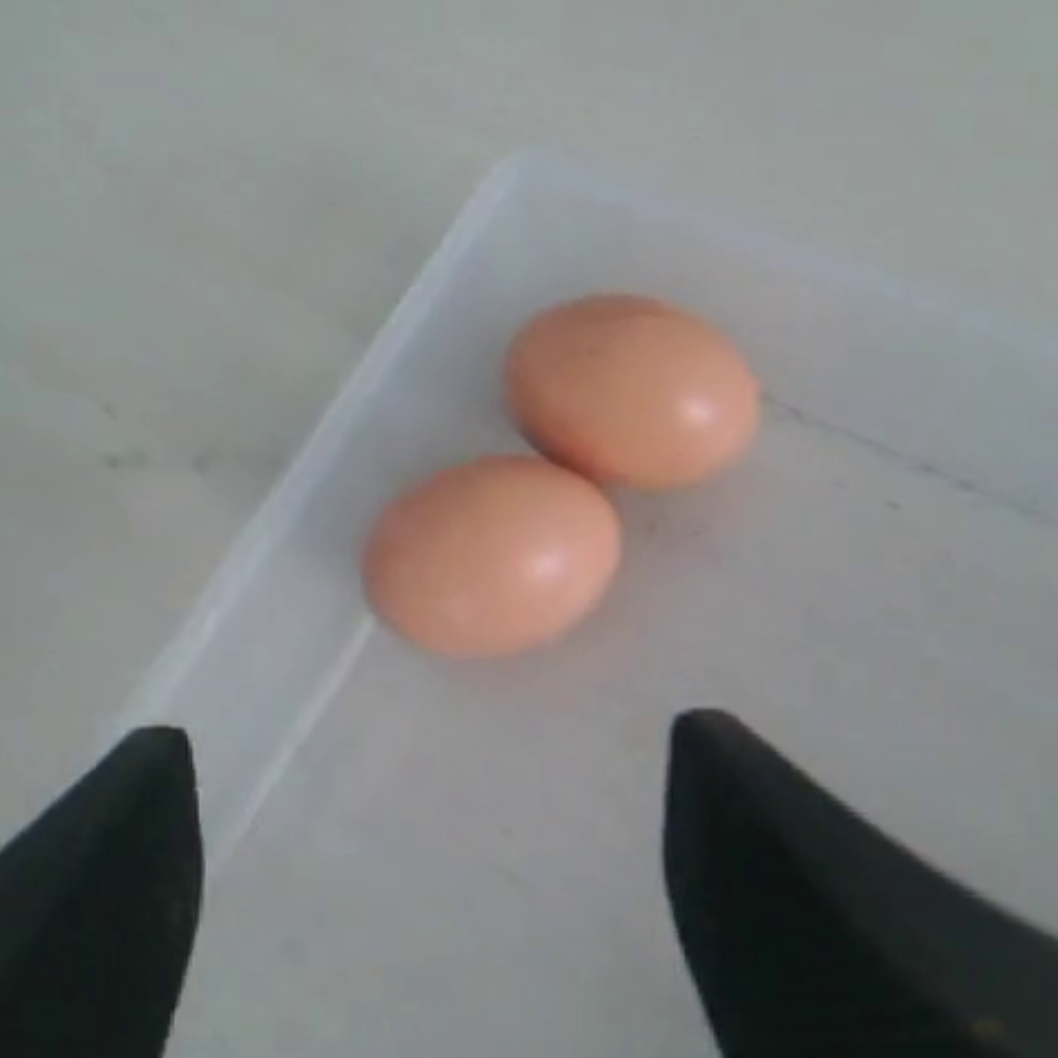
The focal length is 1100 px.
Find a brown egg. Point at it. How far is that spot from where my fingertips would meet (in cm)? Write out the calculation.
Where the fingertips would meet: at (428, 803), depth ~ 12.0 cm
Brown egg: at (490, 558), depth ~ 22.9 cm
Forward = object depth - fingertip depth = 22.9 - 12.0 = 10.9 cm
Right of the fingertips ~ 1.4 cm
Down from the fingertips ~ -2.0 cm
Distance = sqrt(forward**2 + right**2 + down**2) = sqrt(10.9**2 + 1.4**2 + (-2.0)**2) = 11.2 cm
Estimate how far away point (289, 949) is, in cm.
25.3
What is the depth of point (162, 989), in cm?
10.5
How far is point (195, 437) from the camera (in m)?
0.317
